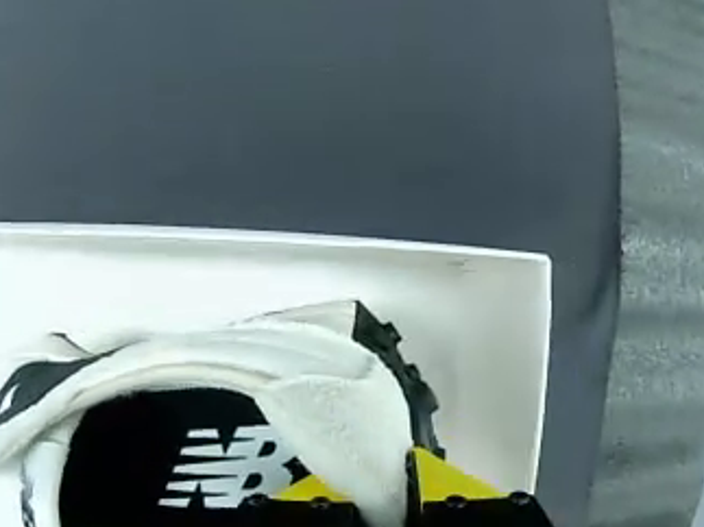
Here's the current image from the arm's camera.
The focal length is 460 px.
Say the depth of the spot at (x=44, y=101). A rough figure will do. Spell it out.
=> Two hundred ninety-seven millimetres.
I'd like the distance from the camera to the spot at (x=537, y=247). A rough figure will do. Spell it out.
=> Two hundred eighty-four millimetres.
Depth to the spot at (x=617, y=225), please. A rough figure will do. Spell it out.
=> Two hundred eighty-two millimetres.
